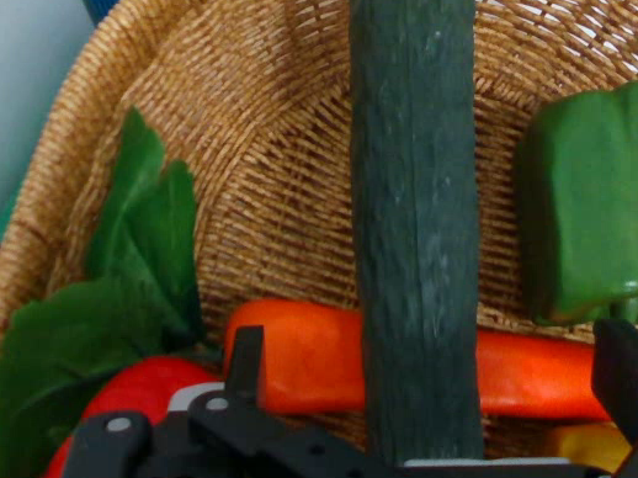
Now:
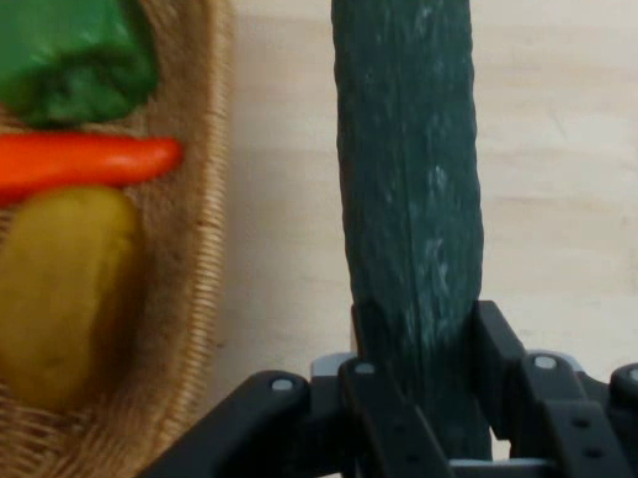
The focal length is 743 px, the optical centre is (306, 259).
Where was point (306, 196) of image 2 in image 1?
out of view
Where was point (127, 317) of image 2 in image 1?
out of view
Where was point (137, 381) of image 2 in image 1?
out of view
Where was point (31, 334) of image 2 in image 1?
out of view
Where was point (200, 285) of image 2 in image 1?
out of view
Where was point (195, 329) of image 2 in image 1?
out of view
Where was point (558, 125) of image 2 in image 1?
out of view
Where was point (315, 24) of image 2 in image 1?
out of view
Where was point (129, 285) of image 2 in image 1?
out of view
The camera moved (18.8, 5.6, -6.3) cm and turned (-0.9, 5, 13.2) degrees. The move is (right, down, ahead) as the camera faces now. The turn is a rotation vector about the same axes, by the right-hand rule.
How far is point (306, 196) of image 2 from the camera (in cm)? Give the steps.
Match in image 1: out of view, so can't triangulate
Depth by eye ~ 35.4 cm
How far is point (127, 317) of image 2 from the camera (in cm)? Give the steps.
Match in image 1: out of view, so can't triangulate
Depth by eye ~ 30.5 cm
